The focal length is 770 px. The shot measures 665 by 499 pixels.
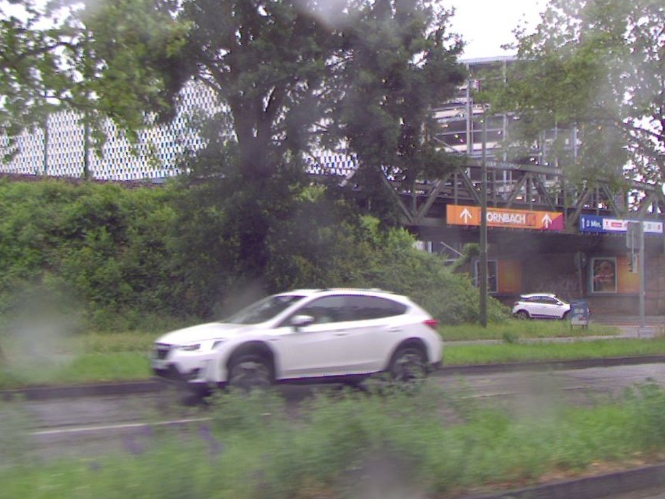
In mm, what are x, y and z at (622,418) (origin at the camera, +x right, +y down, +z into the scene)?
(2346, 1319, 6241)

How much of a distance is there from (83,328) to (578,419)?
63.3ft

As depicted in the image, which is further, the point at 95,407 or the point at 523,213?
the point at 523,213

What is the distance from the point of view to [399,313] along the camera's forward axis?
463 inches

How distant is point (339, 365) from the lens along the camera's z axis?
437 inches

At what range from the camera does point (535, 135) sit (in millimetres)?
24907

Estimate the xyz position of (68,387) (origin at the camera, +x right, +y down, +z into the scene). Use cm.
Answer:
(-390, 195, 1120)

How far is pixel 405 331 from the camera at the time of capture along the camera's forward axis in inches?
460

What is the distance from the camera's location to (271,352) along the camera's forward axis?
10.5 meters

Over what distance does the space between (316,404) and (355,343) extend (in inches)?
195

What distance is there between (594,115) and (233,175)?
37.4 ft

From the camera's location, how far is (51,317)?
23.0 meters

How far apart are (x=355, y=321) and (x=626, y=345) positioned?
32.6 feet

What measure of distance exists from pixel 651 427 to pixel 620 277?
5133 cm

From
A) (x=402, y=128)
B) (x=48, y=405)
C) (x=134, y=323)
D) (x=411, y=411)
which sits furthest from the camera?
(x=402, y=128)

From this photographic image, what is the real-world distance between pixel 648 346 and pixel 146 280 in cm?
1684

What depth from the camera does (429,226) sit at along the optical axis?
49.8 metres

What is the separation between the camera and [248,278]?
88.2ft

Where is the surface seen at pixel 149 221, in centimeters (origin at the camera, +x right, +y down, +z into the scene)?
(-724, -107, 3010)

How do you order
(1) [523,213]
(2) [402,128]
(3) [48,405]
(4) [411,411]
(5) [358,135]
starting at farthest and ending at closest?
(1) [523,213] > (2) [402,128] > (5) [358,135] > (3) [48,405] > (4) [411,411]

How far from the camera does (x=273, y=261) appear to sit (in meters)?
24.8

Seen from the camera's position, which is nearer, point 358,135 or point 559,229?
point 358,135

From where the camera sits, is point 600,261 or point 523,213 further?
point 600,261
